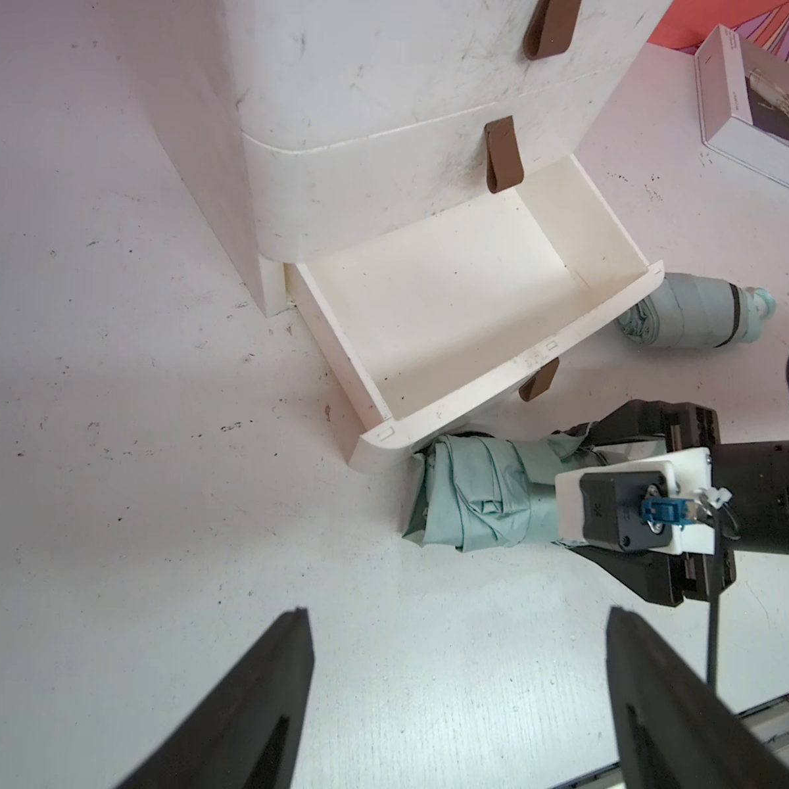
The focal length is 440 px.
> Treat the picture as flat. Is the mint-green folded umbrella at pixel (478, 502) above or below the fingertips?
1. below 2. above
2.
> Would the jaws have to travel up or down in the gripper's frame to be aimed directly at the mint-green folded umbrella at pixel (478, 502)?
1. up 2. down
2.
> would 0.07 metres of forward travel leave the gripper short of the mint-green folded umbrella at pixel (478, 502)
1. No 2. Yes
2.
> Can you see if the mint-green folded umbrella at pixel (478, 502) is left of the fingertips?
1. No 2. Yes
1.
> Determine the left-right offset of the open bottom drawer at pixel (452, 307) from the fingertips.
left by 0.003 metres
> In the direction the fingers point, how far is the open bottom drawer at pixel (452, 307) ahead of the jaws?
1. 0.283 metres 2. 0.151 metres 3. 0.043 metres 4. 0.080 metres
1.
